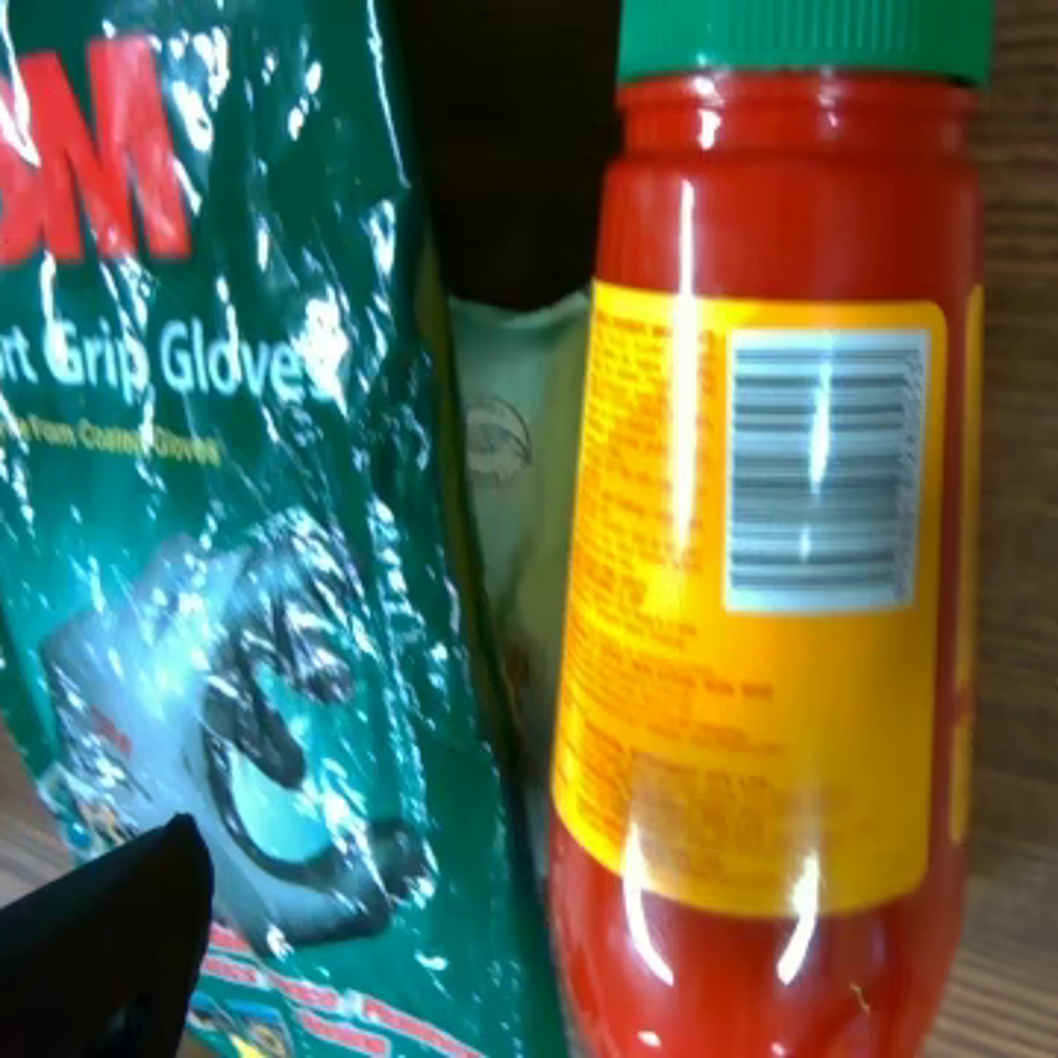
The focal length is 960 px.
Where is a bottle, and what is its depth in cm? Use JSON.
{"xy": [768, 656], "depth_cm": 10.6}
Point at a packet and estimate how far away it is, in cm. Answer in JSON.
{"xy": [127, 160], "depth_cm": 13.5}
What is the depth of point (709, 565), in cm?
10.4
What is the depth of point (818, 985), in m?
0.117
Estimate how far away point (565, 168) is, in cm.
15.0
